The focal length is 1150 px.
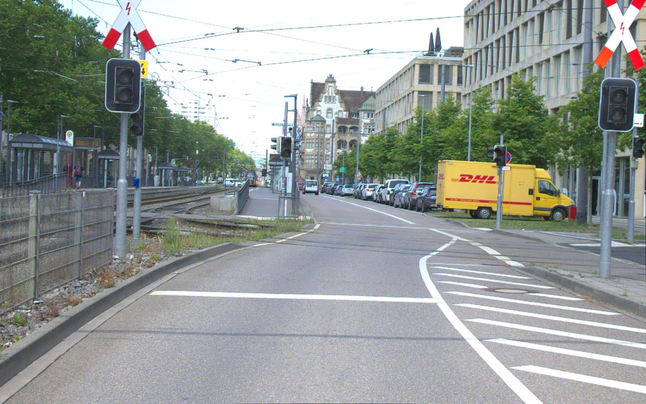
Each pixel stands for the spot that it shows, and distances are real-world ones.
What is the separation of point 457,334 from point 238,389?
3524mm

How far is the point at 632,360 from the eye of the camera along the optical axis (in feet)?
32.4

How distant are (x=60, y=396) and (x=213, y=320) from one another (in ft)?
13.6

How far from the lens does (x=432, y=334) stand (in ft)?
36.8

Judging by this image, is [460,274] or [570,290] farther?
[460,274]

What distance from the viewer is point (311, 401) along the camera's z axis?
7.71 m

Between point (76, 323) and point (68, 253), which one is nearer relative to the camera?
point (76, 323)

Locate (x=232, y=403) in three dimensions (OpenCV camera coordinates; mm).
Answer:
(-584, 1354, 7663)

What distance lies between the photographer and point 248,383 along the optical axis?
330 inches

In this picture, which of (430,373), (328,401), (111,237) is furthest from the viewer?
(111,237)

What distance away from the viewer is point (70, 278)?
12.7 metres

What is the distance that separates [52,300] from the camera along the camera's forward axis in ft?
35.6

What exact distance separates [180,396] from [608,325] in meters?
6.03

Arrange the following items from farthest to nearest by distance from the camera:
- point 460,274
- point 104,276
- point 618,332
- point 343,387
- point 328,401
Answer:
point 460,274 → point 104,276 → point 618,332 → point 343,387 → point 328,401

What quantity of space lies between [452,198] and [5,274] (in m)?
47.9

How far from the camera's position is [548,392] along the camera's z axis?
27.2 feet

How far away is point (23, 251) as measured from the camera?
412 inches

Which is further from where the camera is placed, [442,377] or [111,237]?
[111,237]

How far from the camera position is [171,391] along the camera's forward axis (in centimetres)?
807

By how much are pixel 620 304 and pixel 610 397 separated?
21.7 ft

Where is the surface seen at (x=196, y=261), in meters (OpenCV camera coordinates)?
(-1.98, 1.00, 18.42)

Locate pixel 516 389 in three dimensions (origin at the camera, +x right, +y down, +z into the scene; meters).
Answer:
(1.41, 1.37, 8.32)

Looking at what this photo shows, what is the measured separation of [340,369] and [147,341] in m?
2.15
